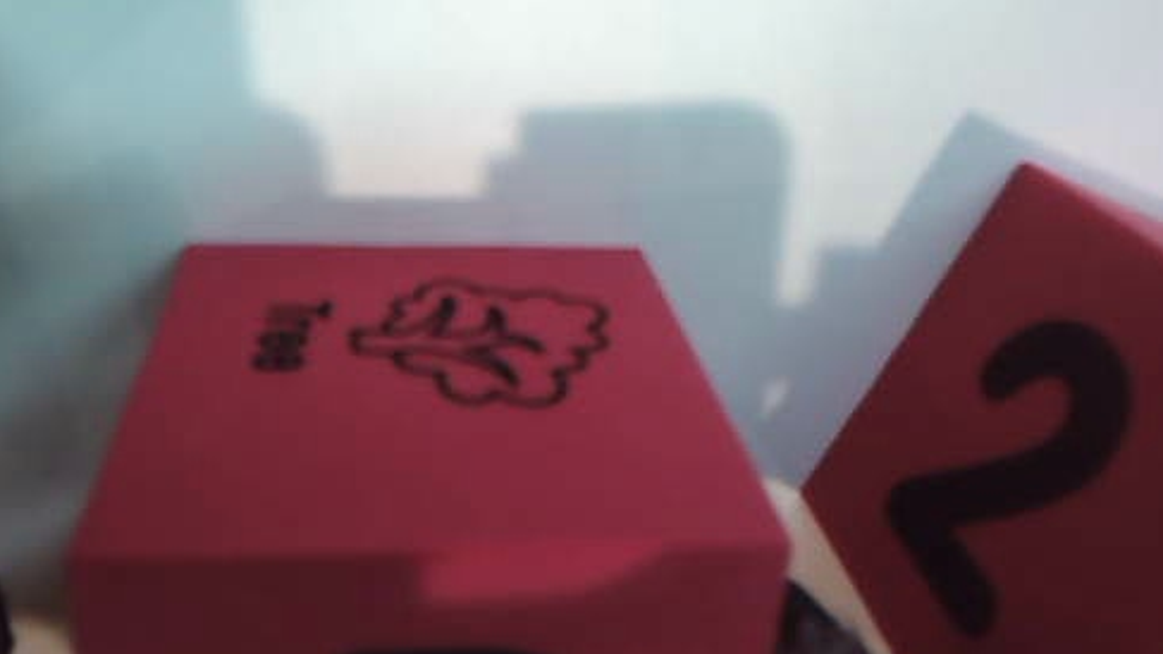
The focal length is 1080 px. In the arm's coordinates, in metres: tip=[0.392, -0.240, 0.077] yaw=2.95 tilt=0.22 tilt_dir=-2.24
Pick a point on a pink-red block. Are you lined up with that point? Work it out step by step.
Pink-red block: at (431, 504)
Where the gripper would land: (384, 620)
Gap right in the picture ≈ 0.003 m
Gap up in the picture ≈ 0.019 m
Picture right, in the arm's axes = (cos(yaw), sin(yaw)) = (cos(2.95), sin(2.95)) = (-0.982, 0.190)
Picture up, in the arm's axes = (-sin(yaw), cos(yaw)) = (-0.190, -0.982)
Move = gap right × picture right + gap up × picture up = 0.003 × (-0.982, 0.190) + 0.019 × (-0.190, -0.982) = (-0.007, -0.018) m
Goal = tip + move = (0.392, -0.240) + (-0.007, -0.018) = (0.385, -0.258) m
Length of the move = √((-0.007)² + (-0.018)²) = 0.019 m
Lined up (within 0.02 m)? 0.019 < 0.02, so yes
